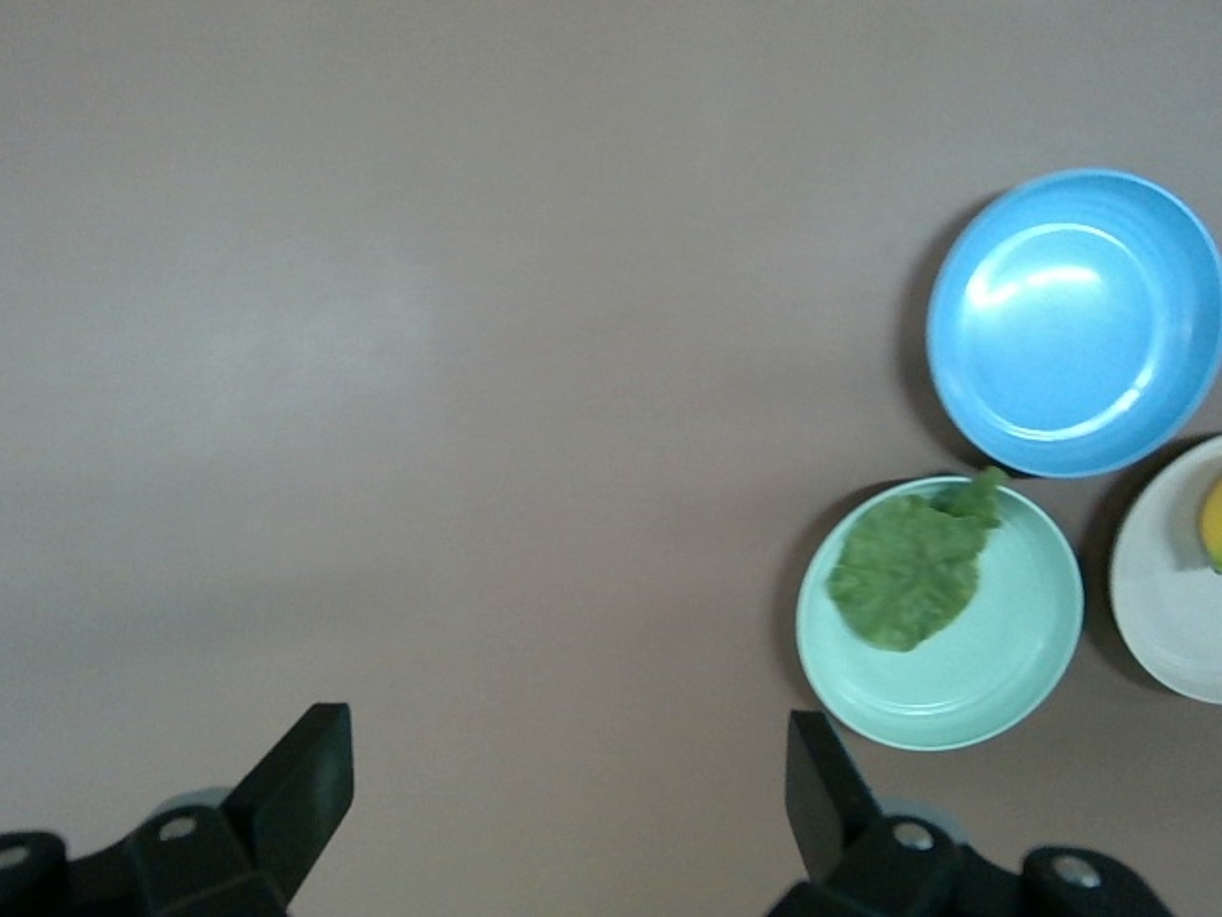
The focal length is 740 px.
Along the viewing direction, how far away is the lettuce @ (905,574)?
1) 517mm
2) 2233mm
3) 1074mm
1) 517mm

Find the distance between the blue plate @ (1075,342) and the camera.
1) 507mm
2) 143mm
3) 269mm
1) 507mm

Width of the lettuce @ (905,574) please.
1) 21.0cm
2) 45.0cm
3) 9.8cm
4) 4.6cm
3) 9.8cm

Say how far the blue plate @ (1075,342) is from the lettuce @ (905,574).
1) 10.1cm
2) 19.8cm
2) 19.8cm

